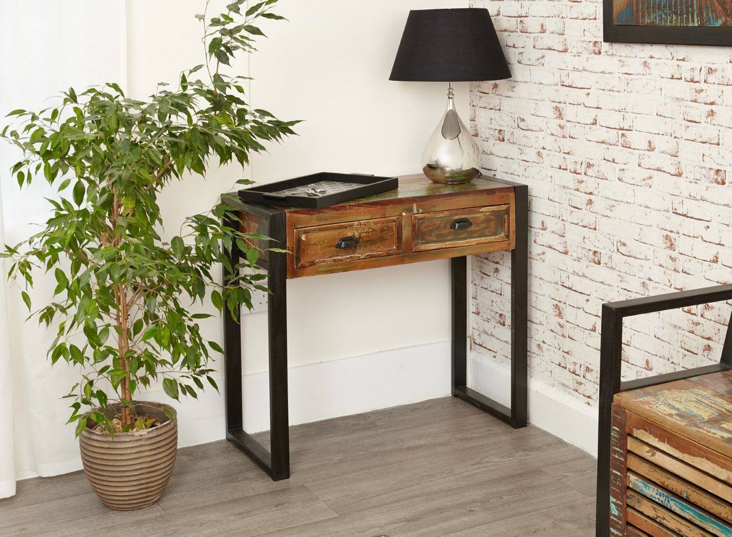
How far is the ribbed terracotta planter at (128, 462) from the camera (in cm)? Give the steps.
Edge pixels: (134, 401), (134, 509)
True span ≈ 31.2 cm
Apparent span = 509 - 401 = 108 px
Focal length ≈ 870 px
Depth = focal length * true span / apparent span = 870 * 31.2 / 108 = 251.3 cm
